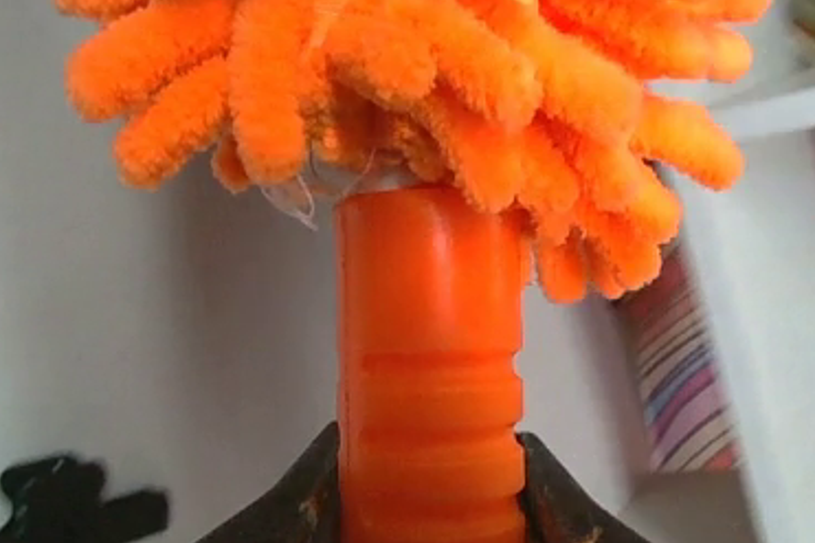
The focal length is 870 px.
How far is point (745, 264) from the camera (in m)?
0.302
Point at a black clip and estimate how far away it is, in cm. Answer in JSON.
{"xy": [62, 522], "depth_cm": 34.8}
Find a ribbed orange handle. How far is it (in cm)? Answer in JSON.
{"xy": [429, 267], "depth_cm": 10.2}
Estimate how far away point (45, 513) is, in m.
0.343
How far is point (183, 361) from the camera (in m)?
0.410
